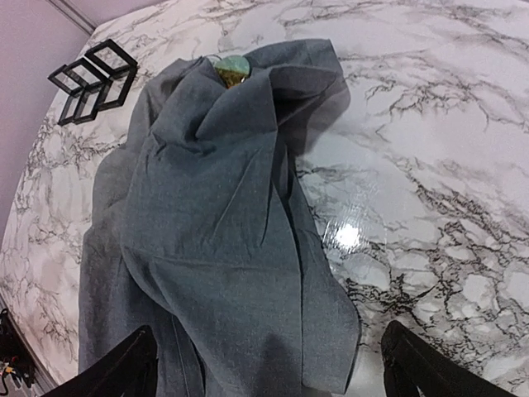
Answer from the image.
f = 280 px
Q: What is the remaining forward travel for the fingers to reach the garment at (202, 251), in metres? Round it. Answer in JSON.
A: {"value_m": 0.10}
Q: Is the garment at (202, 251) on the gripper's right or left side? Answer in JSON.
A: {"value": "left"}
